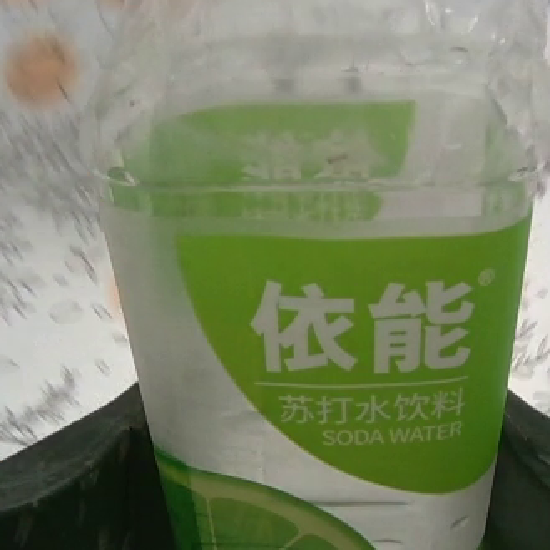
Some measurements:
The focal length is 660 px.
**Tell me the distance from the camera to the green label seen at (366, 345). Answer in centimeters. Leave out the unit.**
7.8

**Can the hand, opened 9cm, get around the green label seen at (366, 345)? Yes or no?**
yes

